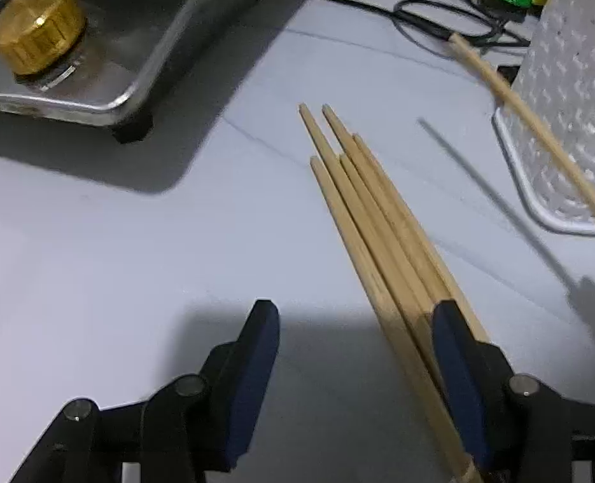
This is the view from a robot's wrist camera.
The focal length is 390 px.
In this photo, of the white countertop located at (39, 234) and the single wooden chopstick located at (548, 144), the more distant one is the white countertop.
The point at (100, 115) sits 5 in from the camera.
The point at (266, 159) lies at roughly 7 in from the camera.
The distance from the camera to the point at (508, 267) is 6 in.
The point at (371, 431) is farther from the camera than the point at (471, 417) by 2 in.
